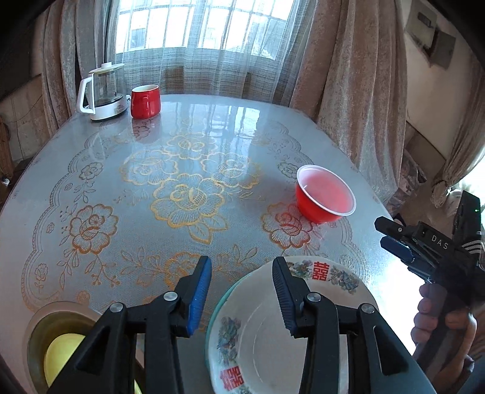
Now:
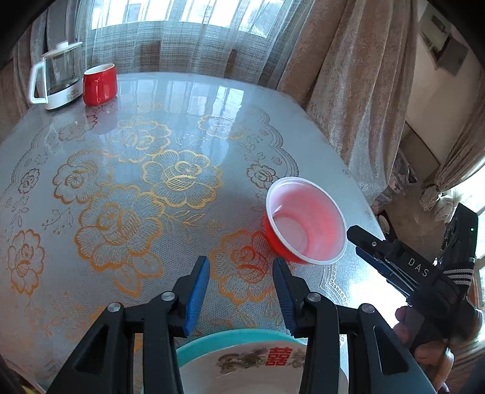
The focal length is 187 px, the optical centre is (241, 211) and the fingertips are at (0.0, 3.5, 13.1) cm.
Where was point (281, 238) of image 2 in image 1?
[313, 200]
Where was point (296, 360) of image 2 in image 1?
[333, 277]
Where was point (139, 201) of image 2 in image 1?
[204, 183]
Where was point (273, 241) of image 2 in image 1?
[305, 206]
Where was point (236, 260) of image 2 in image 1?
[279, 220]
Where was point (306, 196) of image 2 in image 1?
[323, 178]
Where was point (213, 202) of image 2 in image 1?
[257, 184]
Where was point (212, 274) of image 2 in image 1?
[263, 229]
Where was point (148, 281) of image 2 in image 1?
[217, 233]
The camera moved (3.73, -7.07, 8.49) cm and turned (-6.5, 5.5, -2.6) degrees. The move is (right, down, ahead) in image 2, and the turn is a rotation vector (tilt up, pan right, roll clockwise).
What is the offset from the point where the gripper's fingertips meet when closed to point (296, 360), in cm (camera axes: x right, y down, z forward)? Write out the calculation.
Same point in image 1: (333, 277)
Lens distortion: too large to triangulate
Depth by eye ≈ 11.7 cm
Right of the camera ≈ 4.7 cm
Down from the camera ≈ 12.9 cm
Offset = (right, down, depth) - fingertips = (4.7, 12.9, 11.7) - (0.0, 3.5, 13.1) = (4.7, 9.4, -1.4) cm
Between the fingers? no
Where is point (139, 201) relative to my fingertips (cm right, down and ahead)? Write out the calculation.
Same point in image 1: (204, 183)
Lens distortion: too large to triangulate
Depth by eye ≈ 20.4 cm
Right of the camera ≈ -12.4 cm
Down from the camera ≈ -1.2 cm
Offset = (right, down, depth) - fingertips = (-12.4, -1.2, 20.4) - (0.0, 3.5, 13.1) = (-12.4, -4.7, 7.3) cm
Between the fingers? no
